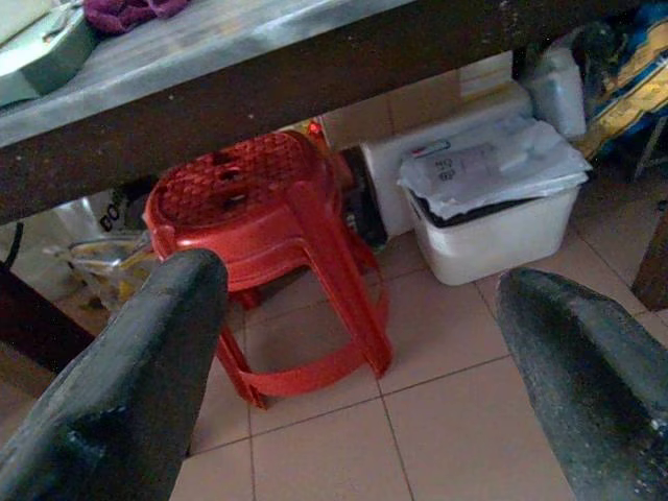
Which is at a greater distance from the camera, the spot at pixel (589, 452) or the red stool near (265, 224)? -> The red stool near (265, 224)
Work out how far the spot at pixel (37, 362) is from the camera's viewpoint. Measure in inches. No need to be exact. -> Approximately 23 inches
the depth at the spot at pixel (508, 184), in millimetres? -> Approximately 800 millimetres
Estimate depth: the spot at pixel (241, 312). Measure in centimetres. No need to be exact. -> Approximately 110 centimetres
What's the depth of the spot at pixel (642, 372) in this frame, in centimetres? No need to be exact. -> Approximately 6 centimetres
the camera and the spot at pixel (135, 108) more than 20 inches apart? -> Nope
